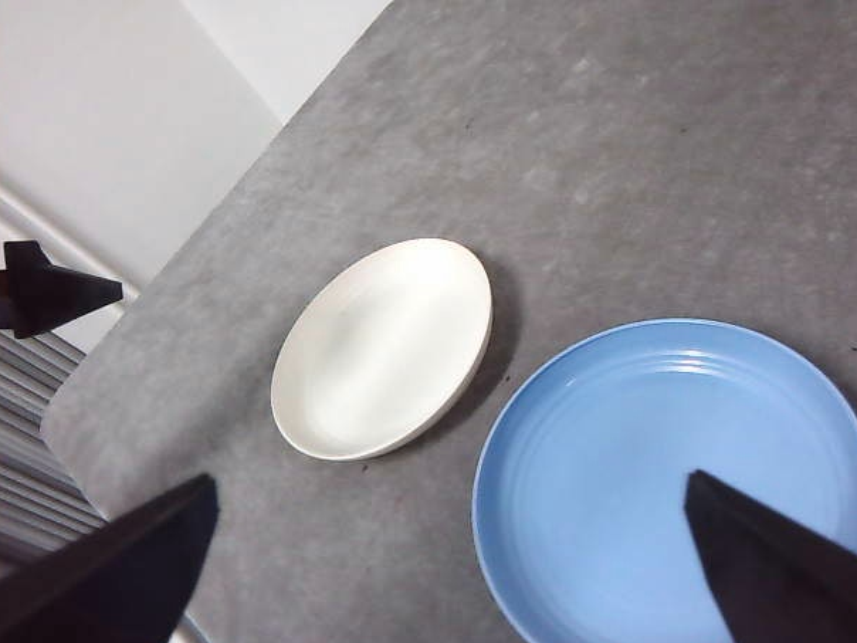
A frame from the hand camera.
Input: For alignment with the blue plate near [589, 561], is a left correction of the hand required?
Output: Nope.
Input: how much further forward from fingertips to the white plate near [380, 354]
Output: About 37.4 cm, forward only.
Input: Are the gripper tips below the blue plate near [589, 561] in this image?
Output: Nope.
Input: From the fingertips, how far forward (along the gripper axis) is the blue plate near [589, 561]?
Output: 16.9 cm along the approach axis.
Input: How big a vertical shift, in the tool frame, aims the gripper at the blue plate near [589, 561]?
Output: About 16.0 cm down.
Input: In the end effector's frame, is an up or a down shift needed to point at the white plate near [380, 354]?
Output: To aim directly at the white plate near [380, 354], the end effector must shift, in its own frame, down.
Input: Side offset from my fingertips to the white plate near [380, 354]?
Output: 5.7 cm left to line up with the white plate near [380, 354].
